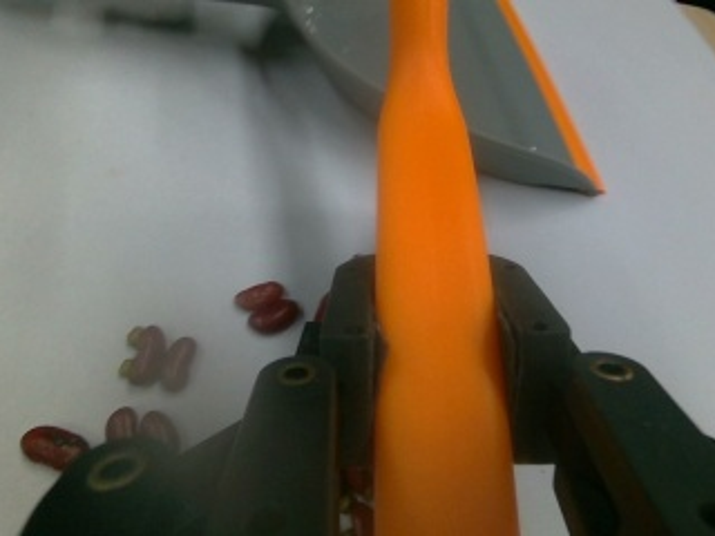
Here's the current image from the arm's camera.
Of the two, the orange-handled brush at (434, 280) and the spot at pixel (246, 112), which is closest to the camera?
orange-handled brush at (434, 280)
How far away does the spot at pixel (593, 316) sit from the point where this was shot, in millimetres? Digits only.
182
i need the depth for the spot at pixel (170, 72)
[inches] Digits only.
8.3
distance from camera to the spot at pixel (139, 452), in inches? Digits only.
2.5
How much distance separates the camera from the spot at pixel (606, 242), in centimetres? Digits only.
20.6
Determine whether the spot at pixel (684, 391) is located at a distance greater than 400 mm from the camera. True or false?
false
